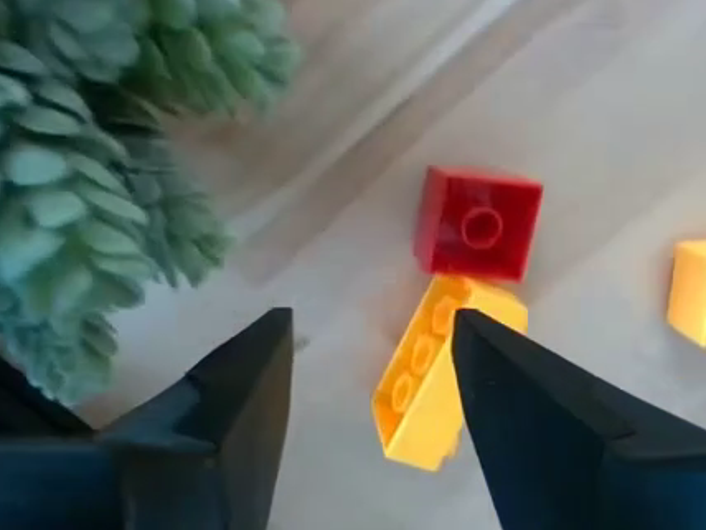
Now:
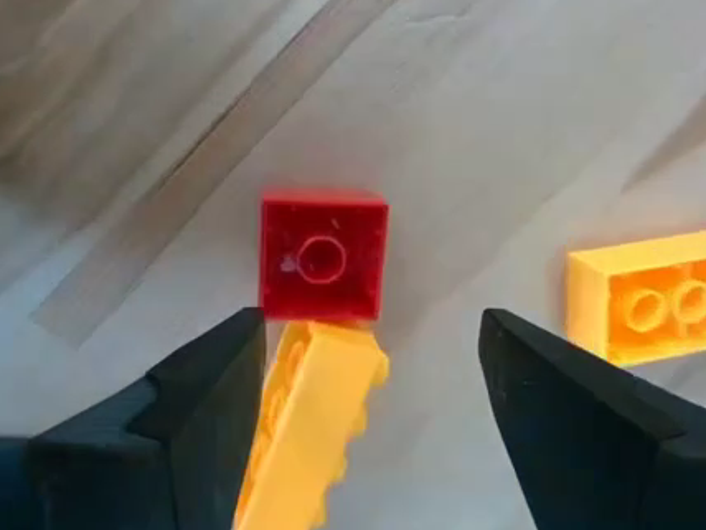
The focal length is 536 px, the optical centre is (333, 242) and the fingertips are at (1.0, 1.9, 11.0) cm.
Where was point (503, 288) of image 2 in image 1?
[621, 266]
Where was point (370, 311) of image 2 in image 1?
[516, 273]
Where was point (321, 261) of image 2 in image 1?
[478, 229]
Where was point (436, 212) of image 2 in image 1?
[575, 195]
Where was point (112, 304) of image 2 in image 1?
[293, 255]
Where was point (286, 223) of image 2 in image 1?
[457, 195]
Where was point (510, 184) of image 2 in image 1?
[638, 177]
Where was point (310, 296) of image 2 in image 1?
[468, 257]
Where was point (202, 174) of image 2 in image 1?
[377, 153]
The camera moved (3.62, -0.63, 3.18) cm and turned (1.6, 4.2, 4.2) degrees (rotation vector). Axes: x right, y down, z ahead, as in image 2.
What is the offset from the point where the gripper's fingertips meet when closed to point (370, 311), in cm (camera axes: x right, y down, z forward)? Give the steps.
Same point in image 1: (516, 273)
Lens distortion: small
Without the rotation = (516, 273) rotated by (-1.6, -4.2, -4.2) degrees = (476, 275)
Shift in x = 476 - 370 = 106 px
Pixels from centre = 476 - 333 = 143 px
Depth = (focal length * move right - pixels from centre * move ahead) / shift = (536 * 3.62 - 143 * 3.18) / 106 = (1940.32 - 454.74) / 106 = 1485.58 / 106 = 14.0 cm
Right of the camera = (x - centre x) * depth / focal length = (370 - 333) * 14.0 / 536 = 1.0 cm
Down from the camera = (y - centre y) * depth / focal length = (311 - 242) * 14.0 / 536 = 1.8 cm
From the fingertips = (right, down, depth) - fingertips = (1.0, 1.8, 14.0) - (1.0, 1.9, 11.0) = (0.0, -0.1, 3.0) cm
Between the fingers? no
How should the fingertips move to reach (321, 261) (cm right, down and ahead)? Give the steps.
Same point in image 1: (478, 229)
Lens distortion: small
Without the rotation = (478, 229) rotated by (-1.6, -4.2, -4.2) degrees = (436, 235)
Shift in x = 436 - 321 = 115 px
Pixels from centre = 436 - 333 = 103 px
Depth = (focal length * move right - pixels from centre * move ahead) / shift = (536 * 3.62 - 103 * 3.18) / 115 = (1940.32 - 327.54) / 115 = 1612.78 / 115 = 14.0 cm
Right of the camera = (x - centre x) * depth / focal length = (321 - 333) * 14.0 / 536 = -0.3 cm
Down from the camera = (y - centre y) * depth / focal length = (261 - 242) * 14.0 / 536 = 0.5 cm
From the fingertips = (right, down, depth) - fingertips = (-0.3, 0.5, 14.0) - (1.0, 1.9, 11.0) = (-1.3, -1.4, 3.0) cm
Between the fingers? no
